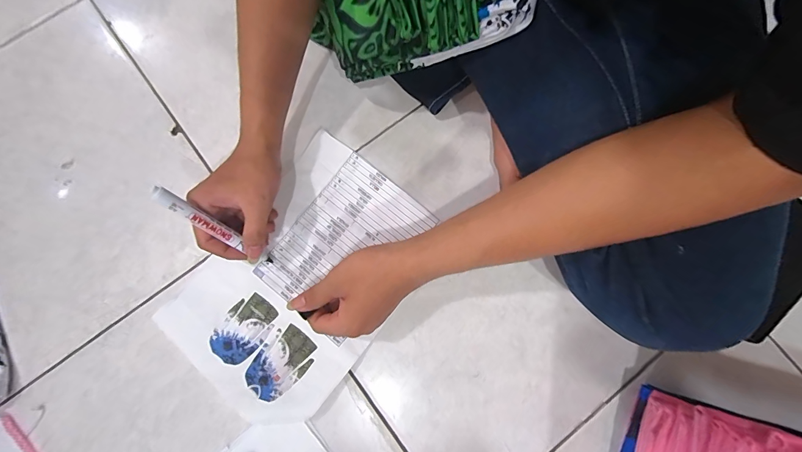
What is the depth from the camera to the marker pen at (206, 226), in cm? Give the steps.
Edge pixels: (152, 190), (273, 262)
True size across the line of sight ~ 14.1 cm
Size in pixels = sqrt((273 - 152)**2 + (262 - 190)**2) = 141 px
Focal length ~ 360 px
Depth = focal length * true size / size in pixels = 360 * 14.1 / 141 = 36.0 cm
